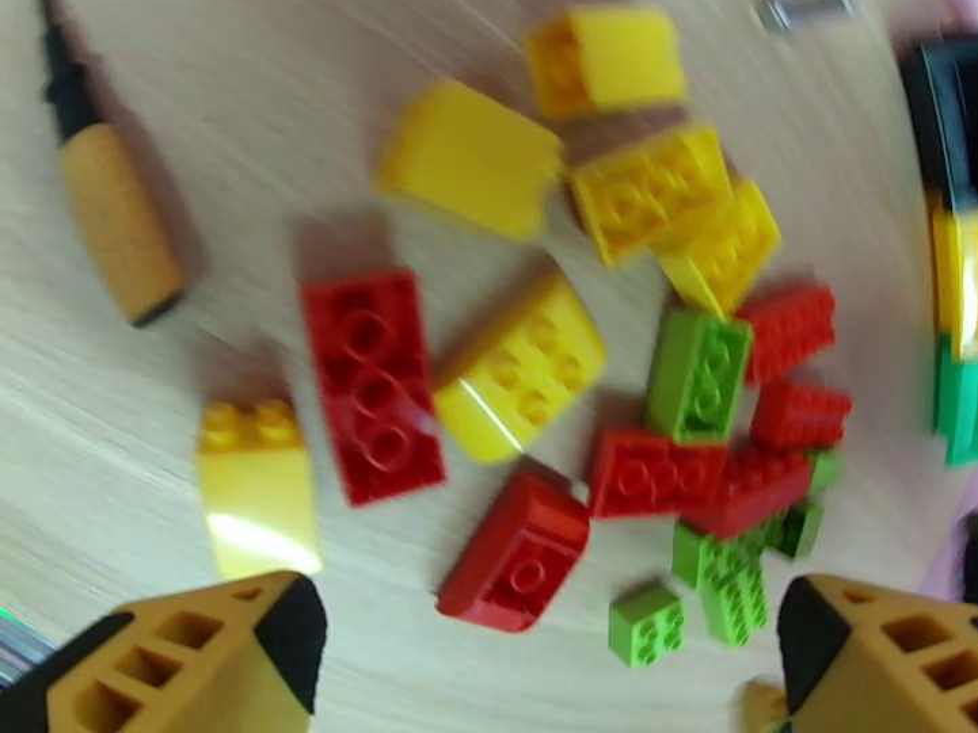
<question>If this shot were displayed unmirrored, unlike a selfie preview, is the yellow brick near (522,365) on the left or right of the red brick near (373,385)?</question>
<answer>right</answer>
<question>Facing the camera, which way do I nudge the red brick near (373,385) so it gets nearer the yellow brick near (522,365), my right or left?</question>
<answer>left</answer>
